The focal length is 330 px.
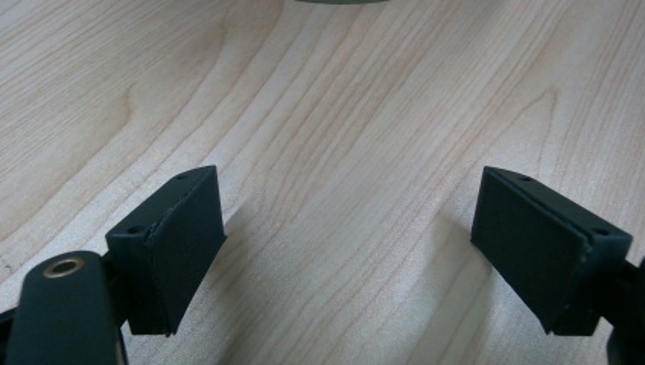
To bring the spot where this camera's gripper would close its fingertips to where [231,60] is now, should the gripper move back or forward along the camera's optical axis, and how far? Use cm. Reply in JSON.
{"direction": "forward", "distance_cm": 2.2}

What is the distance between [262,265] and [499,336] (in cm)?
6.9

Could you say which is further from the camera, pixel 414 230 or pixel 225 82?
pixel 225 82

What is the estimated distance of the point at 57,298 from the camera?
0.05 metres

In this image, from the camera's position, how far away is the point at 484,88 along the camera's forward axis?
0.13 meters

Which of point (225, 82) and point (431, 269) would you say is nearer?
point (431, 269)

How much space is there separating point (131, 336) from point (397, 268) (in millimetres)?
75

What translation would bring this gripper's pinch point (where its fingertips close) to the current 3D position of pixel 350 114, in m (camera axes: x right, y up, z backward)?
(0.001, 0.027, -0.011)

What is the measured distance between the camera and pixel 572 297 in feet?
0.20

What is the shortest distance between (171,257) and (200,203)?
1.6 cm

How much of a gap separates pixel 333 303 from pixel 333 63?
0.09m

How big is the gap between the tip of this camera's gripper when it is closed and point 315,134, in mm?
24

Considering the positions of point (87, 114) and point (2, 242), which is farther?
point (87, 114)

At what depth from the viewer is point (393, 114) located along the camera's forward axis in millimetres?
123

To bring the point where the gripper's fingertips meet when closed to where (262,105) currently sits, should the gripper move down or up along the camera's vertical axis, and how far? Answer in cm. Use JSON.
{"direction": "up", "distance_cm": 3.1}

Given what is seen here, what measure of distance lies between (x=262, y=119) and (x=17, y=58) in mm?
107

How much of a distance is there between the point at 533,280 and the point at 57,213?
0.445ft

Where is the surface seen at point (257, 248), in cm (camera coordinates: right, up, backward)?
(-2.0, -2.0, -10.1)

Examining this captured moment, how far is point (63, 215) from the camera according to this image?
10.5cm

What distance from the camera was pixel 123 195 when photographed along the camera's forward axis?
108 millimetres

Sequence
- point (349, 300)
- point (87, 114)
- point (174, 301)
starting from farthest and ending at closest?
point (87, 114)
point (349, 300)
point (174, 301)

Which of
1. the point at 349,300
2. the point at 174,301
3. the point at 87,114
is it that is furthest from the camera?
the point at 87,114

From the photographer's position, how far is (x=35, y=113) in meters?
0.12

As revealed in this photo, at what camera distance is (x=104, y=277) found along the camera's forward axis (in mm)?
58

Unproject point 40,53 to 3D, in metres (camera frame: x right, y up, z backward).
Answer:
(-0.117, 0.053, -0.135)

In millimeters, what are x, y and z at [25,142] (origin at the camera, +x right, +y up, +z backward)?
(-106, 14, -117)

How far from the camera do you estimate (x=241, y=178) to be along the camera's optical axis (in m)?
0.11
